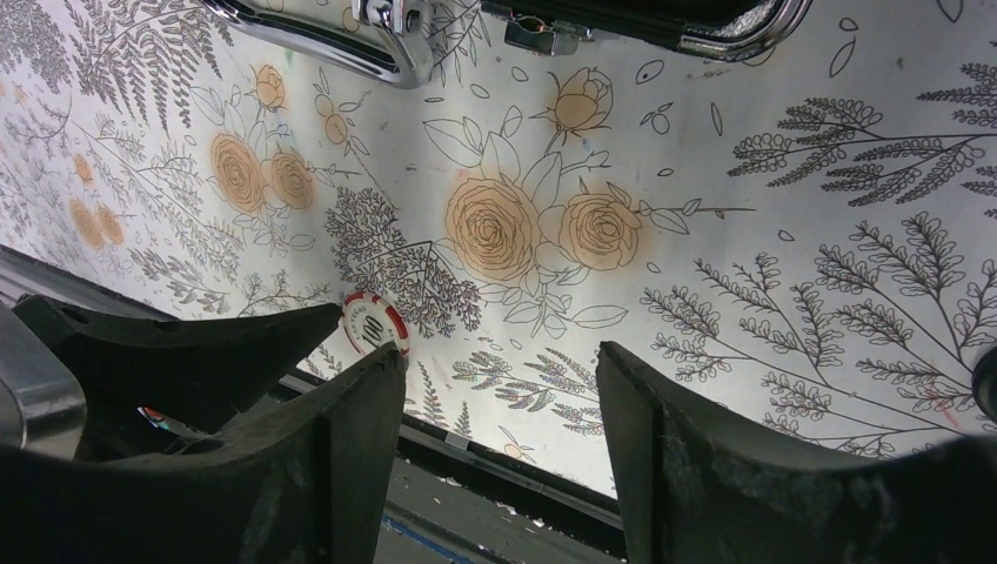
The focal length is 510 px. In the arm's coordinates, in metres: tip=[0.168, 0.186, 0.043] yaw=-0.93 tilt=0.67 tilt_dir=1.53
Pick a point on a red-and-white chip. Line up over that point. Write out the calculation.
Red-and-white chip: at (372, 320)
Where the gripper would land: (561, 294)
Error right in the picture ≈ -0.096 m
Error up in the picture ≈ -0.039 m
Picture right, in the arm's axes = (cos(yaw), sin(yaw)) = (cos(-0.93), sin(-0.93)) = (0.598, -0.802)
Picture up, in the arm's axes = (-sin(yaw), cos(yaw)) = (0.802, 0.598)
Move = error right × picture right + error up × picture up = -0.096 × (0.598, -0.802) + (-0.039) × (0.802, 0.598) = (-0.089, 0.054) m
New position = tip + move = (0.168, 0.186) + (-0.089, 0.054) = (0.079, 0.240) m
Length of the move = √((-0.089)² + 0.054²) = 0.104 m
Lined up to begin with (within 0.02 m)? 0.104 ≥ 0.02, so no
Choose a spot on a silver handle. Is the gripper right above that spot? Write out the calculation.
Silver handle: at (400, 65)
Where the gripper would land: (561, 294)
Error right in the picture ≈ -0.048 m
Error up in the picture ≈ 0.074 m
Picture right, in the arm's axes = (cos(yaw), sin(yaw)) = (cos(-0.93), sin(-0.93)) = (0.598, -0.802)
Picture up, in the arm's axes = (-sin(yaw), cos(yaw)) = (0.802, 0.598)
Move = error right × picture right + error up × picture up = -0.048 × (0.598, -0.802) + 0.074 × (0.802, 0.598) = (0.031, 0.083) m
New position = tip + move = (0.168, 0.186) + (0.031, 0.083) = (0.199, 0.269) m
Length of the move = √(0.031² + 0.083²) = 0.089 m
Lined up (within 0.02 m)? 0.089 ≥ 0.02, so no
